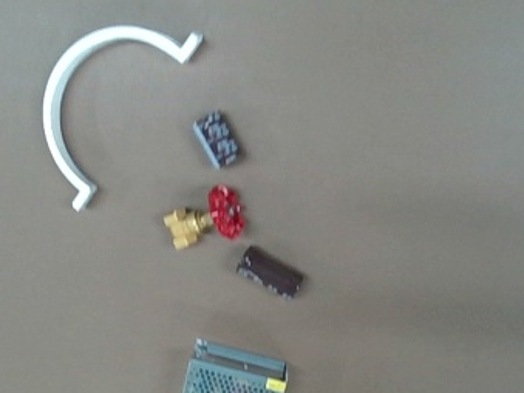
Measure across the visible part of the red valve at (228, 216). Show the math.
Actual size ≈ 5.2 cm
Edges: (215, 186), (237, 237)
Size in the image = √((237 - 215)² + (237 - 186)²) = 56 px
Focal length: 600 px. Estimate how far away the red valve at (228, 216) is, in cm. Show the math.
Distance = focal length × actual size / size in the image = 600 × 5.2 / 56 = 55.7 cm
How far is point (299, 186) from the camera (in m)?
0.58
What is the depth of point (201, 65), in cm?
56.1
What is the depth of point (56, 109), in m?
0.57
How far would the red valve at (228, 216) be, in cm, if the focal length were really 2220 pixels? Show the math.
Distance = focal length × actual size / size in the image = 2220 × 5.2 / 56 = 206.1 cm
